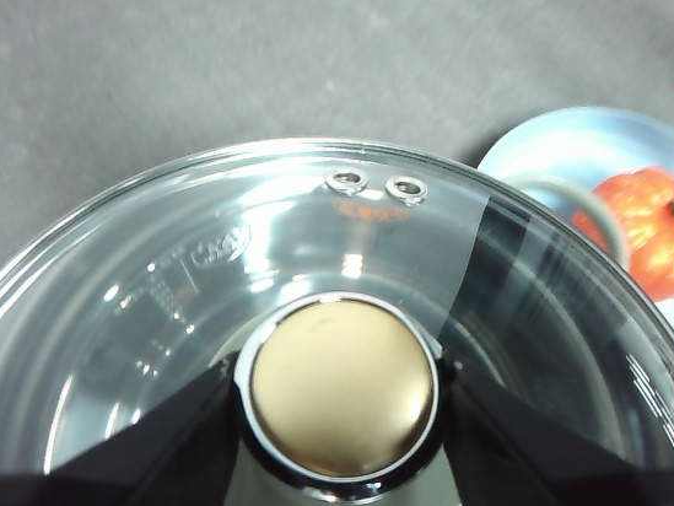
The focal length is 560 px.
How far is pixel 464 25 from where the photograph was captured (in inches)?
17.45

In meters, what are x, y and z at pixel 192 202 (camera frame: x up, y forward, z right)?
(0.020, 0.221, -0.057)

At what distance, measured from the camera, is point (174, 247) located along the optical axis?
0.22 m

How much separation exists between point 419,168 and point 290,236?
0.06 metres

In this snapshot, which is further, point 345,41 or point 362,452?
point 345,41

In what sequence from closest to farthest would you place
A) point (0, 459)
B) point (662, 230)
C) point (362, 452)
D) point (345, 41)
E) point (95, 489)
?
1. point (95, 489)
2. point (362, 452)
3. point (0, 459)
4. point (662, 230)
5. point (345, 41)

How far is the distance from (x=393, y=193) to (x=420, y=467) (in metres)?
0.14

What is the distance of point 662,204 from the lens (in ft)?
1.05

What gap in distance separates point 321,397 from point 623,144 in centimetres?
37.2

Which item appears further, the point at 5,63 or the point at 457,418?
the point at 5,63

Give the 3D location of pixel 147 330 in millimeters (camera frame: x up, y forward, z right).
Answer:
(-31, 224, -76)

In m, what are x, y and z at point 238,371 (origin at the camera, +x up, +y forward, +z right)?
(-0.024, 0.115, -0.020)

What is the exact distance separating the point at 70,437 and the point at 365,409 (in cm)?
15.0

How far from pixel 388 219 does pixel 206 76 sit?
245 mm

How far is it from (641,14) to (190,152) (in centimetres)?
37.9

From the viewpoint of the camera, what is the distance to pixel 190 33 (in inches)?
16.67

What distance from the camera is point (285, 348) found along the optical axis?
0.367 ft

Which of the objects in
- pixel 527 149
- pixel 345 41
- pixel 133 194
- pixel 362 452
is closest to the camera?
pixel 362 452

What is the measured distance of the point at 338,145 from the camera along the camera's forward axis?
8.92 inches

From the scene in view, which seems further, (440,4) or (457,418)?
(440,4)

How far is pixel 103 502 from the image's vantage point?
0.07 metres

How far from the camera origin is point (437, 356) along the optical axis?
0.380 feet

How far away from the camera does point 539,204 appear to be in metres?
0.21
